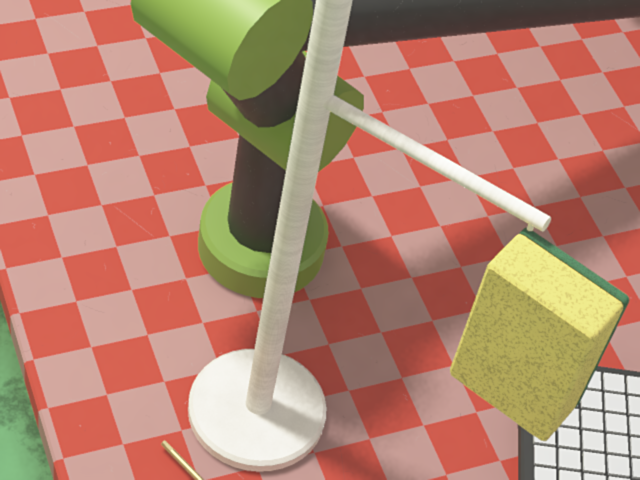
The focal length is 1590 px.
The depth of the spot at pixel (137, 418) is 1.20 meters.
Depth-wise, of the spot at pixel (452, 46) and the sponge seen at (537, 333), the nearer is the sponge seen at (537, 333).
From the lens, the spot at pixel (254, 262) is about 1.26 meters away.
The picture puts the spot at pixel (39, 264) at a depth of 1.27 meters.
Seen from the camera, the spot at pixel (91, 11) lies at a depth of 1.46 meters.
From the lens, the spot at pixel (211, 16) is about 0.98 meters away.
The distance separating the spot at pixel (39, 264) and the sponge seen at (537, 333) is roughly 0.52 meters.
